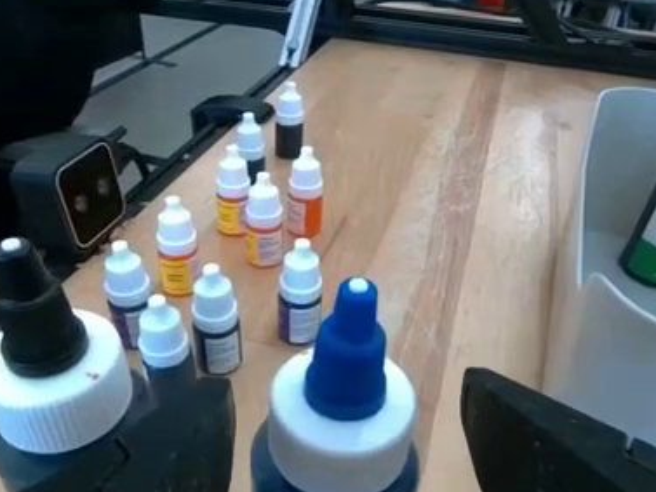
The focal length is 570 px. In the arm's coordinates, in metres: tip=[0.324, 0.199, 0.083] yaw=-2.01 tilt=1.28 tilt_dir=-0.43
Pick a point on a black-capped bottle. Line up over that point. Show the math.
Black-capped bottle: at (47, 364)
Spot straight below the gripper: (351, 388)
Gap right in the picture ~ -0.057 m
Gap up in the picture ~ -0.001 m
Picture right, in the arm's axes = (cos(yaw), sin(yaw)) = (cos(-2.01), sin(-2.01)) = (-0.425, -0.905)
Picture up, in the arm's axes = (-sin(yaw), cos(yaw)) = (0.905, -0.425)
Move = gap right * picture right + gap up * picture up = -0.057 * (-0.425, -0.905) + (-0.001) * (0.905, -0.425) = (0.023, 0.052) m
New position = tip + move = (0.324, 0.199) + (0.023, 0.052) = (0.347, 0.251) m
Length of the move = sqrt(0.023**2 + 0.052**2) = 0.057 m
Lined up already (within 0.02 m)? 0.057 >= 0.02, so no
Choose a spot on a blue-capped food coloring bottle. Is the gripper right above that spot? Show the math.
Blue-capped food coloring bottle: at (338, 414)
Spot straight below the gripper: (351, 388)
Gap right in the picture ~ -0.004 m
Gap up in the picture ~ -0.011 m
Picture right, in the arm's axes = (cos(yaw), sin(yaw)) = (cos(-2.01), sin(-2.01)) = (-0.425, -0.905)
Picture up, in the arm's axes = (-sin(yaw), cos(yaw)) = (0.905, -0.425)
Move = gap right * picture right + gap up * picture up = -0.004 * (-0.425, -0.905) + (-0.011) * (0.905, -0.425) = (-0.008, 0.008) m
New position = tip + move = (0.324, 0.199) + (-0.008, 0.008) = (0.316, 0.207) m
Length of the move = sqrt((-0.008)**2 + 0.008**2) = 0.011 m
Lined up (within 0.02 m)? 0.011 < 0.02, so yes
